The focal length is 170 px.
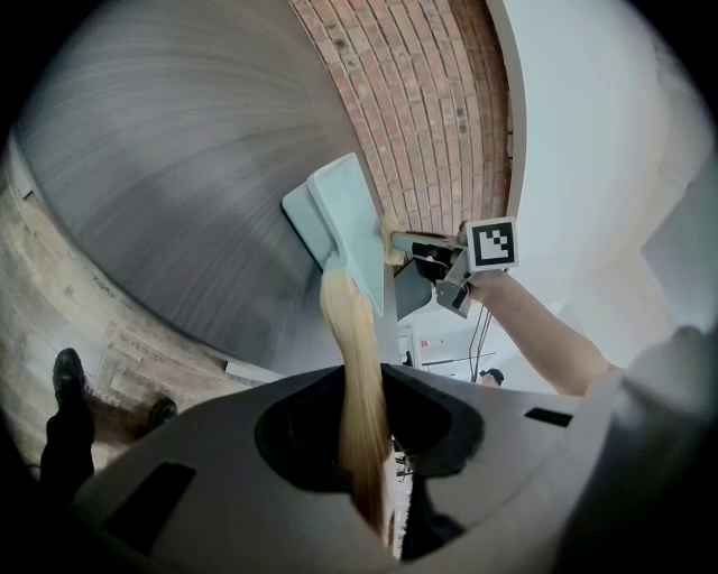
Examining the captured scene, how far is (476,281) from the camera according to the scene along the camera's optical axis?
22.2 centimetres

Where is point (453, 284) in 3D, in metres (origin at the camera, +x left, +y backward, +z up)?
(-0.130, -0.224, 0.000)

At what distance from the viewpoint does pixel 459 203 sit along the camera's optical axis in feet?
2.483

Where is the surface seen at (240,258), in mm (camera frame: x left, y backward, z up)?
(63, -77, 13)

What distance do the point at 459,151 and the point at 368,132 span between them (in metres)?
0.400

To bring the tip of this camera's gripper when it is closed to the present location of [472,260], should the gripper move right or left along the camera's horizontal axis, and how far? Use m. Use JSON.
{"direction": "right", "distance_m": 0.135}

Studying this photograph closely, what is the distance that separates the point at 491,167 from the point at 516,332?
0.829 metres

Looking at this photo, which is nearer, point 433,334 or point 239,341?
point 239,341

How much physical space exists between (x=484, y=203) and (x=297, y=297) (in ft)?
3.364

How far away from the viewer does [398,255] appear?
0.987 feet

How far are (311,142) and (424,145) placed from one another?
64.9 centimetres

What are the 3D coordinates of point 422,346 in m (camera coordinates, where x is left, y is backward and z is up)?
(-0.610, -1.605, -0.636)

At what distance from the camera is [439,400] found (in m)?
0.055

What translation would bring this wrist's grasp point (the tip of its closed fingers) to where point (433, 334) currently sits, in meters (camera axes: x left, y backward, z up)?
(-0.642, -1.332, -0.406)

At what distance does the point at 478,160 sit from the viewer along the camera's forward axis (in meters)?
0.579

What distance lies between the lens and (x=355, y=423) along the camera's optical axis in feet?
0.245

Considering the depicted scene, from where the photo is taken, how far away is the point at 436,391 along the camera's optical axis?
2.41 inches

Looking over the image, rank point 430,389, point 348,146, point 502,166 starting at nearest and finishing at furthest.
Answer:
1. point 430,389
2. point 348,146
3. point 502,166

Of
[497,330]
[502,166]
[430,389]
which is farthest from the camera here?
[497,330]

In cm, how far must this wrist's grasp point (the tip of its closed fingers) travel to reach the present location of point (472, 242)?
18.8

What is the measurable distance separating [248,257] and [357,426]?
108mm

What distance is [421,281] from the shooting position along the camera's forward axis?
1.005 meters

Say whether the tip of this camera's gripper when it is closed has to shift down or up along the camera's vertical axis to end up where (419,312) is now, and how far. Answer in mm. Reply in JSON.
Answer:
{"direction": "down", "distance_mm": 155}

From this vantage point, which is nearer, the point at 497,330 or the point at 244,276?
the point at 244,276

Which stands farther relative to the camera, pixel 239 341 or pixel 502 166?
pixel 502 166

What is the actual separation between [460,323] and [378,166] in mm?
1327

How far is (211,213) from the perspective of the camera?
6.1 centimetres
